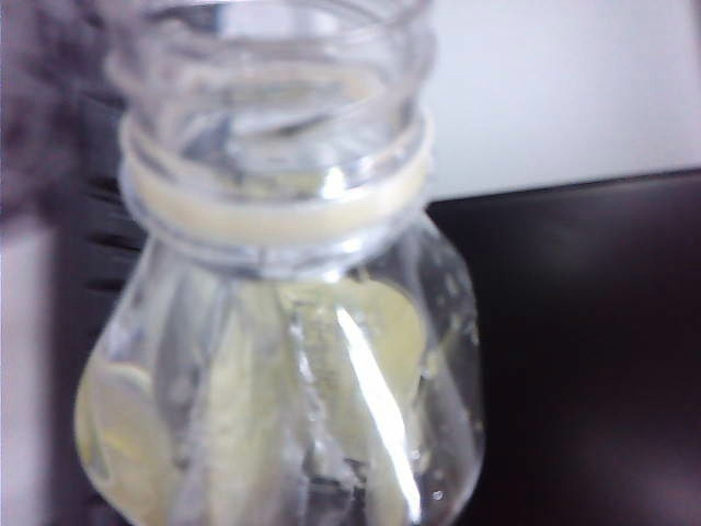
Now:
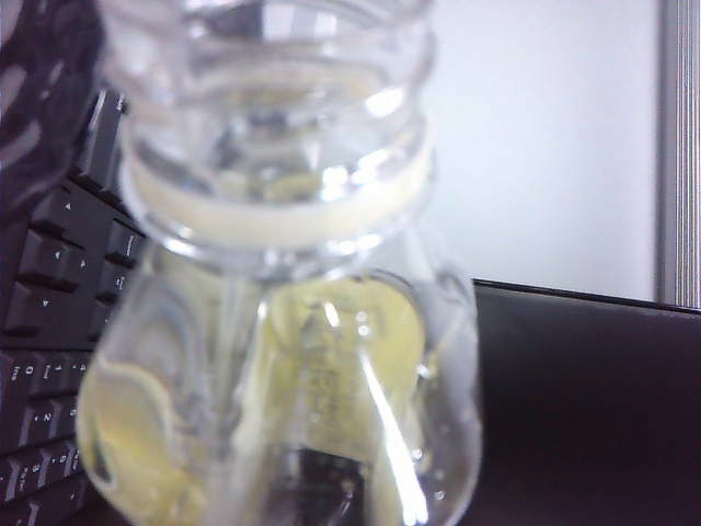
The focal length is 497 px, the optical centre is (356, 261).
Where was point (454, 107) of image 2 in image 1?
[466, 33]
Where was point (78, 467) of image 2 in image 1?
hidden
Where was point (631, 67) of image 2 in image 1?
out of view
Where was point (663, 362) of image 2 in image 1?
out of view
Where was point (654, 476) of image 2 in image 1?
out of view
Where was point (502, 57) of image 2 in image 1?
out of view
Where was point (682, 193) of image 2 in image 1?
out of view
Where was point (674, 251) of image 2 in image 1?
out of view
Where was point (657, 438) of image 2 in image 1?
out of view
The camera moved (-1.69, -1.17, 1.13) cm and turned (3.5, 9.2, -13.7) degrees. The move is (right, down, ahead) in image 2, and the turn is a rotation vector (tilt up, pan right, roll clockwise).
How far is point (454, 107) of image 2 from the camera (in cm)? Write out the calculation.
In image 1: (466, 33)
Lens distortion: small
With the camera's turn undone = (466, 33) rotated by (-3.5, -9.2, 13.7) degrees = (428, 96)
Shift in x = 428 - 454 = -26 px
Pixels from centre = 428 - 356 = 72 px
Depth = (focal length * move right - pixels from centre * move ahead) / shift = (497 * (-1.69) - 72 * 1.13) / (-26) = (-839.93 - 81.36) / (-26) = -921.29 / (-26) = 35.4 cm
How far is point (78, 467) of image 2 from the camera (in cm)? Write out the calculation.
In image 1: hidden, so can't triangulate
Depth: about 22.5 cm
